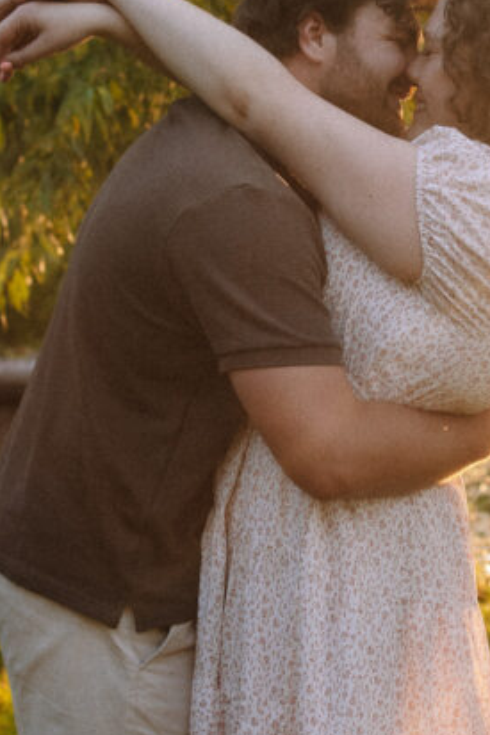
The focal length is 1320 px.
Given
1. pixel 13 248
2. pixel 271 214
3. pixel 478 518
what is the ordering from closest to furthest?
pixel 271 214, pixel 13 248, pixel 478 518

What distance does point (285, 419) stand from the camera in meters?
1.75

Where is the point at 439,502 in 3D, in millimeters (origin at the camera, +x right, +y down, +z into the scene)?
(295, 205, 1994)

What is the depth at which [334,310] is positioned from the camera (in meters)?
1.84

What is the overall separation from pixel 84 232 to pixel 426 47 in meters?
0.61

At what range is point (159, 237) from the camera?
5.96 feet

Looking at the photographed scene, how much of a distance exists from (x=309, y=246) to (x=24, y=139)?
4058 mm

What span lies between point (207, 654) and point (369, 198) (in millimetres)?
707

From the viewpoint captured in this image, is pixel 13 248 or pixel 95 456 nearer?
pixel 95 456

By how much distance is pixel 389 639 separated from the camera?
1.91 metres

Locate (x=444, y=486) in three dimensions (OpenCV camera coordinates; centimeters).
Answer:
(31, 18, 203)

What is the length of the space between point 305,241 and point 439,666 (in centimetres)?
67

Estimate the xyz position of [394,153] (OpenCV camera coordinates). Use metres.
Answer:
(0.21, -0.30, 1.82)

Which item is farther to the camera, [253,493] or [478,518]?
[478,518]

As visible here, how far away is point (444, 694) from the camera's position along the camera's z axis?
1948 mm

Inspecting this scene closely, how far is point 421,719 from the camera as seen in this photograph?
76.1 inches

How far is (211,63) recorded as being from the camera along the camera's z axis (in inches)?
73.6

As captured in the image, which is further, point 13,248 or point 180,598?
point 13,248

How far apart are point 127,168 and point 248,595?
0.65 metres

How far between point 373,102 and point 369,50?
0.27 feet

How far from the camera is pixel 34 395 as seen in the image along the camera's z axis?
6.79 feet

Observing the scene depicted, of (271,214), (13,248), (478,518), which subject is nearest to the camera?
(271,214)

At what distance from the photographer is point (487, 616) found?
5508 mm
